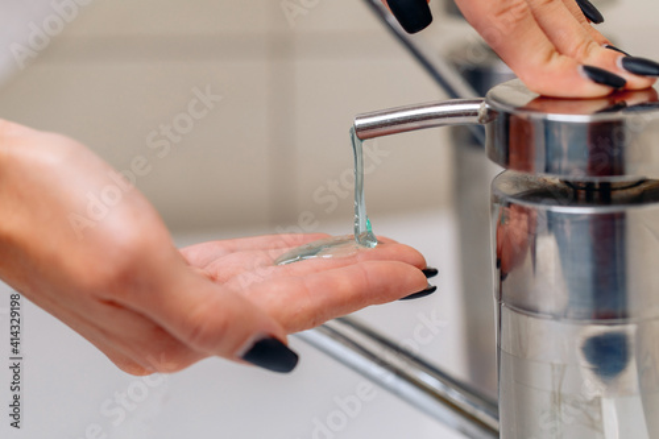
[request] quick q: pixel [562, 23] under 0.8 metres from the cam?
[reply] Yes.
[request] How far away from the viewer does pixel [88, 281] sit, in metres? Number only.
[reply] 0.450
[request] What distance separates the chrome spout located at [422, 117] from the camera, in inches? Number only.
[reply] 18.3
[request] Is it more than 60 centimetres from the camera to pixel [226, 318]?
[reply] No.
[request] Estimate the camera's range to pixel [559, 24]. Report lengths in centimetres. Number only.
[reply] 50.4
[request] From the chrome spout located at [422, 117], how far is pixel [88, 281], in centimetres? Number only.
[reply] 13.3
